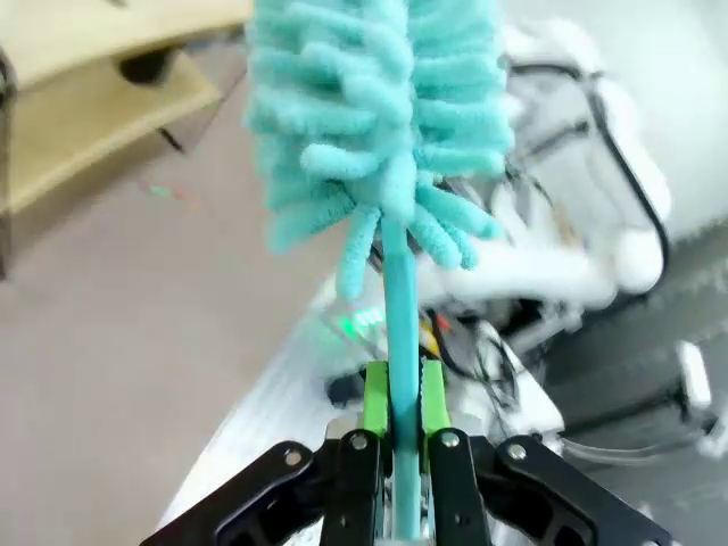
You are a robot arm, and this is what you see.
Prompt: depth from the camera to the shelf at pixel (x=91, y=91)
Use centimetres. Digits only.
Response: 43.0

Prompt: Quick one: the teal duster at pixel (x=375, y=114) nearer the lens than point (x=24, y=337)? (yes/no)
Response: Yes.

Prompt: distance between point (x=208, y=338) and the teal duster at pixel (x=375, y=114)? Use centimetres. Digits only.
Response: 58.7

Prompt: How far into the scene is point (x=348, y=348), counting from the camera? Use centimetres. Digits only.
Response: 99.1

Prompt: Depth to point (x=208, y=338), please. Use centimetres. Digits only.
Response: 60.9

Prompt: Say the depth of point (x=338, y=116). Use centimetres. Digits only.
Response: 9.3

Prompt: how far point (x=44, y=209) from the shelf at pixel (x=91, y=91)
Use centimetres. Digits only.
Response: 19.3

